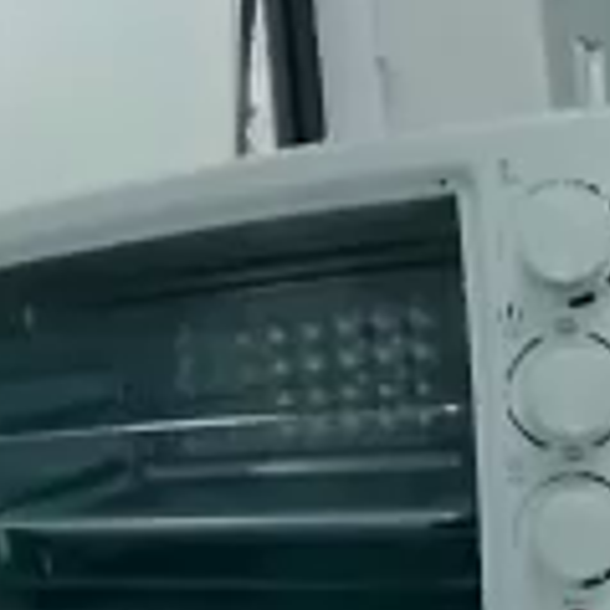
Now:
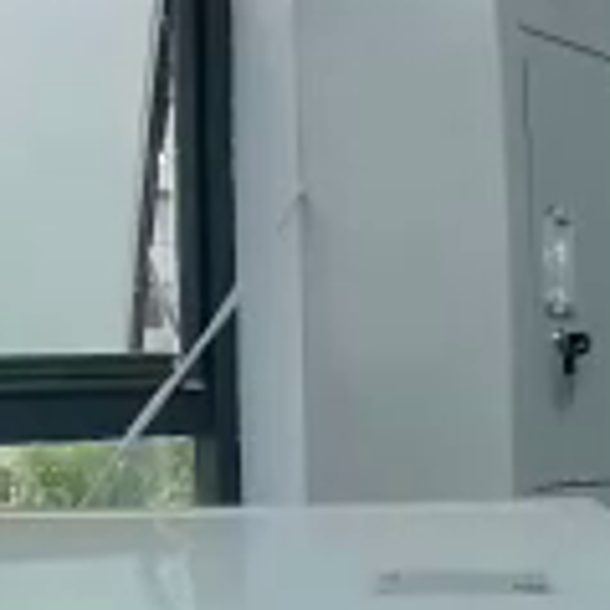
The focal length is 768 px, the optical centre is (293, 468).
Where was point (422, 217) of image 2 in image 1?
[479, 58]
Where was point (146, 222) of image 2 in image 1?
[243, 96]
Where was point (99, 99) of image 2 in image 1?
out of view
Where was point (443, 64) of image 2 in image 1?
out of view
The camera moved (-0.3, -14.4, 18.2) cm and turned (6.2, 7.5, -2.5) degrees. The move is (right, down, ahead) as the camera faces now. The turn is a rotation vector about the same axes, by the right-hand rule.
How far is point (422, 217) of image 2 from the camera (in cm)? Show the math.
In image 1: (479, 58)
Lens distortion: too large to triangulate
Depth by eye ~ 78.3 cm
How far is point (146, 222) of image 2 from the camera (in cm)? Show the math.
In image 1: (243, 96)
Lens distortion: too large to triangulate
Depth by eye ~ 137.1 cm
